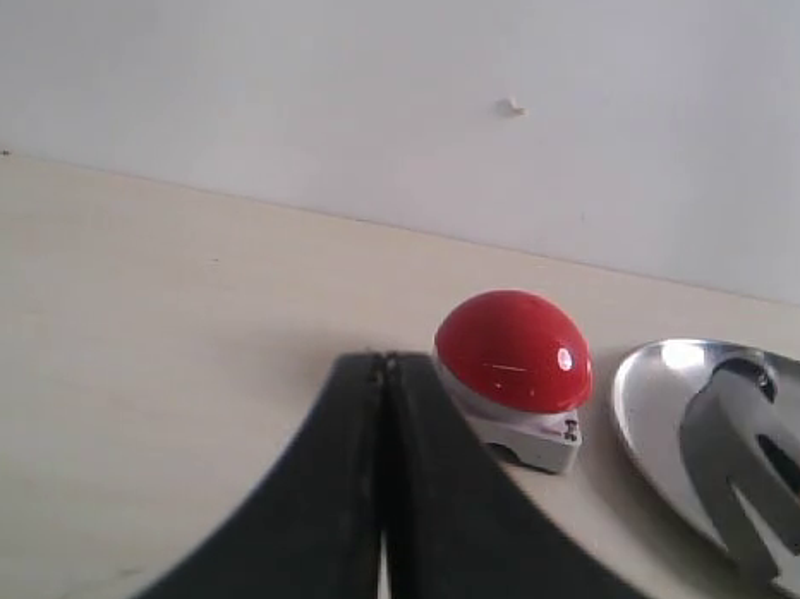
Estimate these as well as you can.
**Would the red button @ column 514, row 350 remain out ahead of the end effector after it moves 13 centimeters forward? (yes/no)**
Yes.

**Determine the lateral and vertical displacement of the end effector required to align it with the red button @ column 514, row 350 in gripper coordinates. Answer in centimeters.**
The alignment correction needed for the red button @ column 514, row 350 in gripper coordinates is 7 centimeters to the right and 16 centimeters down.

